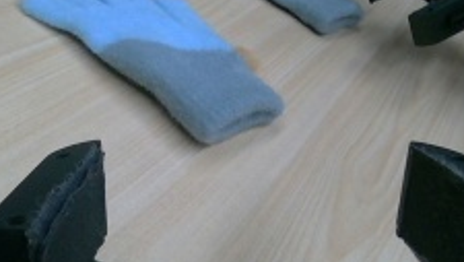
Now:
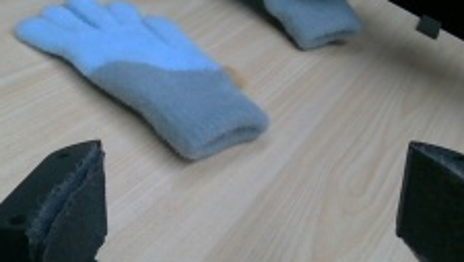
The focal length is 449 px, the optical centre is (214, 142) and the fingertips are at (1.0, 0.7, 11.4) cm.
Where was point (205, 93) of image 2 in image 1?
[220, 75]
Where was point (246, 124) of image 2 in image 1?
[262, 108]
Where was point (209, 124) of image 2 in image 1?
[225, 108]
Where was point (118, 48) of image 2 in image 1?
[129, 25]
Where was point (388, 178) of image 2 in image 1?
[401, 166]
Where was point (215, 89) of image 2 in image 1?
[229, 71]
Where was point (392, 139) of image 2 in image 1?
[404, 127]
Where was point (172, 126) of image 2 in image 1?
[187, 109]
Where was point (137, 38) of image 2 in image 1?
[147, 15]
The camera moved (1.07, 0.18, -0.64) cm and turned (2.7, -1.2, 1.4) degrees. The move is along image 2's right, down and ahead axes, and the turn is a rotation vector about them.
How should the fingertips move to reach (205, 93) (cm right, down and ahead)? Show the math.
In image 1: (220, 75)
Lens distortion: small
Corrected for the turn = (220, 75) rotated by (-2.7, 1.2, -1.4) degrees = (228, 96)
Parallax in x = 228 - 205 = 23 px
Pixels from centre = 228 - 214 = 14 px
Depth = (focal length × move right - pixels from centre × move ahead) / parallax = (449 × 1.07 - 14 × (-0.64)) / 23 = (480.43 - (-8.96)) / 23 = 489.39 / 23 = 21.3 cm
Right of the camera = (x - centre x) × depth / focal length = (205 - 214) × 21.3 / 449 = -0.4 cm
Down from the camera = (y - centre y) × depth / focal length = (93 - 142) × 21.3 / 449 = -2.3 cm
Offset = (right, down, depth) - fingertips = (-0.4, -2.3, 21.3) - (1.0, 0.7, 11.4) = (-1.4, -3.0, 9.9) cm
Between the fingers? no
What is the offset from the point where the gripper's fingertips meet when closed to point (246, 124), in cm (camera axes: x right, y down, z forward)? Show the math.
In image 1: (262, 108)
Lens distortion: small
Corrected for the turn = (262, 108) rotated by (-2.7, 1.2, -1.4) degrees = (271, 128)
Parallax in x = 271 - 246 = 25 px
Pixels from centre = 271 - 214 = 57 px
Depth = (focal length × move right - pixels from centre × move ahead) / parallax = (449 × 1.07 - 57 × (-0.64)) / 25 = (480.43 - (-36.48)) / 25 = 516.91 / 25 = 20.7 cm
Right of the camera = (x - centre x) × depth / focal length = (246 - 214) × 20.7 / 449 = 1.5 cm
Down from the camera = (y - centre y) × depth / focal length = (124 - 142) × 20.7 / 449 = -0.8 cm
Offset = (right, down, depth) - fingertips = (1.5, -0.8, 20.7) - (1.0, 0.7, 11.4) = (0.5, -1.5, 9.3) cm
Between the fingers? no
